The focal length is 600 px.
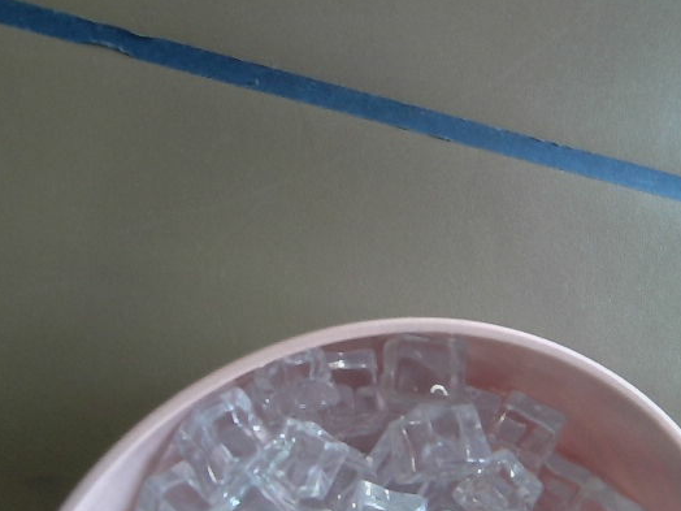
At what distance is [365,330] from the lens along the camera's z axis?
5.75 inches

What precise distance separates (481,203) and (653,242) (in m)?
0.079

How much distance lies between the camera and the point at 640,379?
0.260m

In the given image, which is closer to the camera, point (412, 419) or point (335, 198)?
point (412, 419)

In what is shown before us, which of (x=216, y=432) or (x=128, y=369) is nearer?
(x=216, y=432)

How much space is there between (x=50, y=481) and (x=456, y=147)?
0.686ft

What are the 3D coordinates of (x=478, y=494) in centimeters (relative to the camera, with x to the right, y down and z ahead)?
(4.5, 7.8, 19.3)

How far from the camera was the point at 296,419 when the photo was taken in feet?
0.622

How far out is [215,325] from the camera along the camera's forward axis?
0.239 meters

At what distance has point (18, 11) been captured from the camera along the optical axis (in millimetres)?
226

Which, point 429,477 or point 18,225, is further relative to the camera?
point 18,225

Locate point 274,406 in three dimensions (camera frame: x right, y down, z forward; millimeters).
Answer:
(-21, 48, 189)

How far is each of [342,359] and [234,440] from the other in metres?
0.042

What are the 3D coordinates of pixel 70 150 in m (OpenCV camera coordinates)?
(-0.102, -0.040, 0.230)

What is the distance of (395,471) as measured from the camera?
193mm

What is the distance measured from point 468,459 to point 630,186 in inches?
5.53

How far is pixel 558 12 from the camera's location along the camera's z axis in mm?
249

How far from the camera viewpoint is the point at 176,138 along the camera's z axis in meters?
0.234

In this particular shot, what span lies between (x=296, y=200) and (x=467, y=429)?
10.8 cm

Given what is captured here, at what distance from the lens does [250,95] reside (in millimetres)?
237
